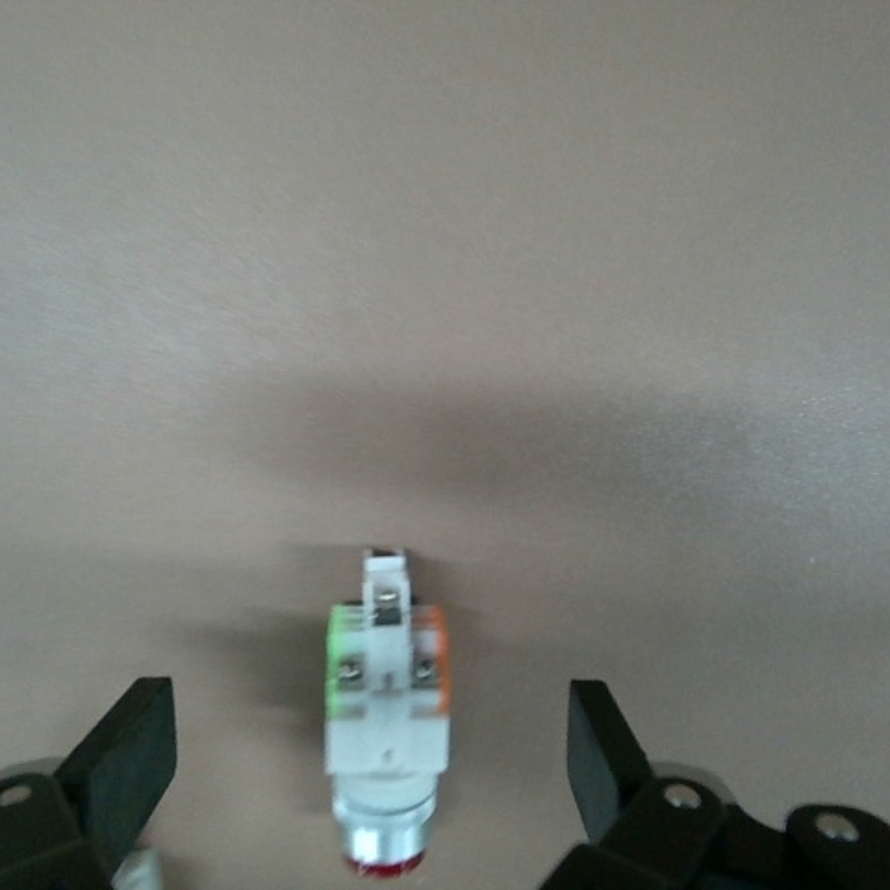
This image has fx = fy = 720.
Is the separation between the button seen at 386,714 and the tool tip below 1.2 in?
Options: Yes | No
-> Yes
